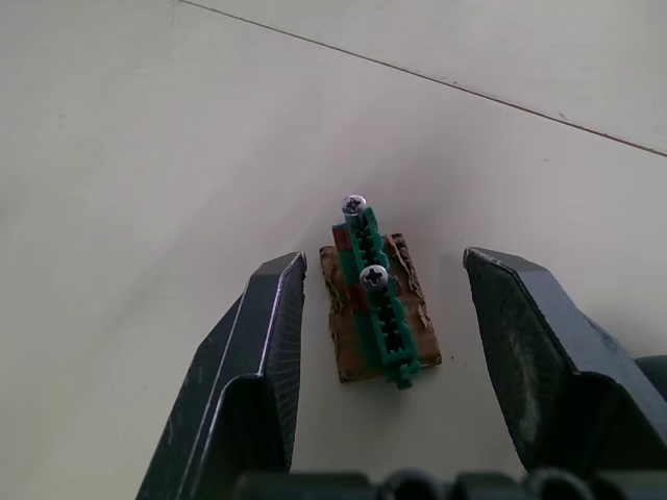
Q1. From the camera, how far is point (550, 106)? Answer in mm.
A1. 141 mm or so.

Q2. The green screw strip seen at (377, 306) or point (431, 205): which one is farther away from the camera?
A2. Point (431, 205) lies farther out.

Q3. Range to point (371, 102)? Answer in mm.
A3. Looks like 151 mm.

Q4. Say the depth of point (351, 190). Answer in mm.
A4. I'd say 131 mm.

